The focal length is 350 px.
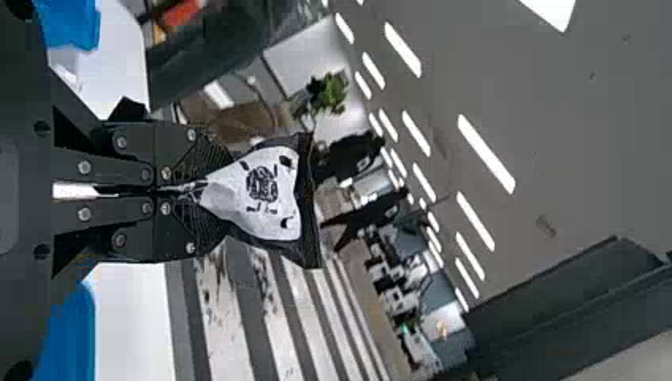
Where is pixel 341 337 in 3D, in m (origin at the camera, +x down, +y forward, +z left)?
(1.776, 4.113, -0.010)

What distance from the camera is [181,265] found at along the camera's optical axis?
1.83 m

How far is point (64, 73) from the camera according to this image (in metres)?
0.47

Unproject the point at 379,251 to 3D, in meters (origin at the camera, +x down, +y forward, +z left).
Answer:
(1.482, 8.173, -0.921)

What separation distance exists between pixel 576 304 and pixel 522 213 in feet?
10.45

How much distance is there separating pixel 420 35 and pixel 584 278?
13.374ft

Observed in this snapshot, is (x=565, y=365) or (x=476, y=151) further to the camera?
(x=476, y=151)

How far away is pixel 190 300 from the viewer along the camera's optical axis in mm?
1773

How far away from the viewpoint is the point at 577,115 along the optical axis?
2.57 m

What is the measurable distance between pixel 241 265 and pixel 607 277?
2.15m

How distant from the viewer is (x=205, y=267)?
2.05 meters

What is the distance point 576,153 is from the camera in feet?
9.08

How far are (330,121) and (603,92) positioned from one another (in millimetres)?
6520

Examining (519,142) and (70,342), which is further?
(519,142)

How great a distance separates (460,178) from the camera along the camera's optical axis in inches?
217.17

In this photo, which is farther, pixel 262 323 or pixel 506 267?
pixel 506 267

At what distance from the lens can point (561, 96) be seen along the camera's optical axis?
264.3 centimetres
